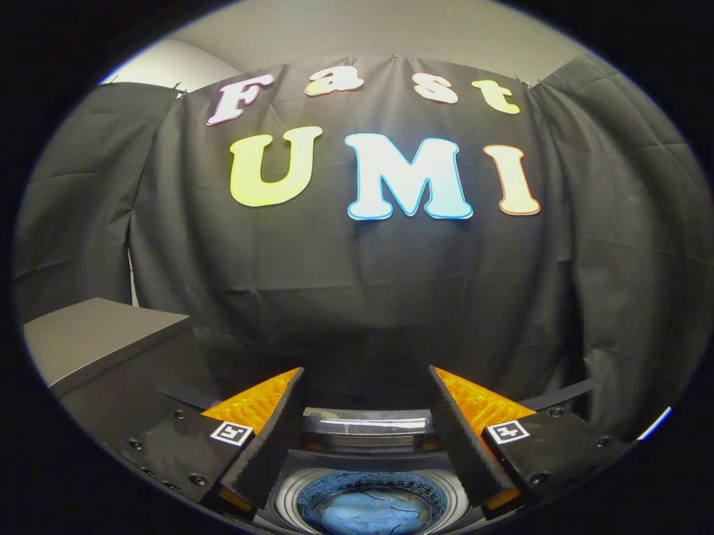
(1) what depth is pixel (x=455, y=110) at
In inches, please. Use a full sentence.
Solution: Pixel (x=455, y=110) appears at a camera distance of 25.4 inches.
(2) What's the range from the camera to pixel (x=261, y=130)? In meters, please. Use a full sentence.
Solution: The camera sees pixel (x=261, y=130) at a depth of 0.681 meters.
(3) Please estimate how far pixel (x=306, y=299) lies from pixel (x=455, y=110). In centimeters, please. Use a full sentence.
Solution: The estimated distance from pixel (x=455, y=110) to pixel (x=306, y=299) is 89.4 centimeters.
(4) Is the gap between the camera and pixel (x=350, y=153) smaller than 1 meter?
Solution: yes
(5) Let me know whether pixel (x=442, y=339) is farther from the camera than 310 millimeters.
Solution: yes
